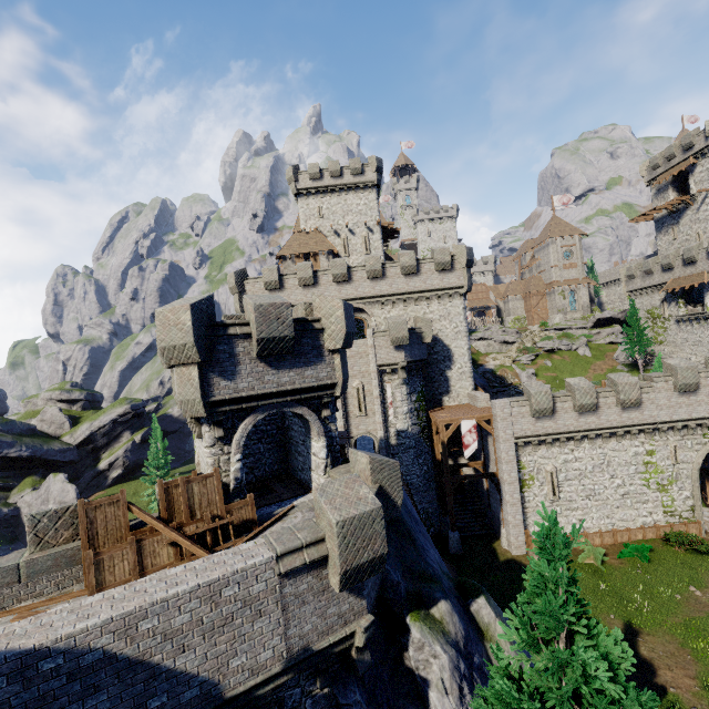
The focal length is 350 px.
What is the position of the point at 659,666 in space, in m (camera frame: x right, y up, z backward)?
(13.65, -13.94, -15.85)

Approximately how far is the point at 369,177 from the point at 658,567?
44303mm

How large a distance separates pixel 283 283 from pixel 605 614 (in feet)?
101

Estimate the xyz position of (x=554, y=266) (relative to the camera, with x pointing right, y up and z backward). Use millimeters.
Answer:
(36629, 16133, -64938)

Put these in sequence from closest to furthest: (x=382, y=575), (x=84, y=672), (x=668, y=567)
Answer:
(x=84, y=672)
(x=382, y=575)
(x=668, y=567)

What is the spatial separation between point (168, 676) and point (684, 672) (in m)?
21.3

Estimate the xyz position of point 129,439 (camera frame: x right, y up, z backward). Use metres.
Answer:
(-37.22, -13.99, -58.53)

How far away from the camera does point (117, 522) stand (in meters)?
9.88

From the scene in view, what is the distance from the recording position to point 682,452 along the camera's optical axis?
2514 centimetres

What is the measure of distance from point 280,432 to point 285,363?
5.58m

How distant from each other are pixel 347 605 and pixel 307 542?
7.01ft

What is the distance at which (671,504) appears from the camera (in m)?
25.1

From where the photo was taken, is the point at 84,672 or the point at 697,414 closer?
the point at 84,672

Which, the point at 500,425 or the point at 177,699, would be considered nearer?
the point at 177,699

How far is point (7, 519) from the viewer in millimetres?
45906

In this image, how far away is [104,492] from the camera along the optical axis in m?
54.2

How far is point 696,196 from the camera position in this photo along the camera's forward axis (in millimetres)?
45906

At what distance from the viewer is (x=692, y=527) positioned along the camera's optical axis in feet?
82.0

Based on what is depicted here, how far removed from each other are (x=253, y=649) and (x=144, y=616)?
2480mm

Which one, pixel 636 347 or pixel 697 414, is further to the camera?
pixel 636 347

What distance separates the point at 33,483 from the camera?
48.8 metres

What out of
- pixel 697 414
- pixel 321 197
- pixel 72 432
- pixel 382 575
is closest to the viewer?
pixel 382 575

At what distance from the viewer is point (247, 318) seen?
12586 mm
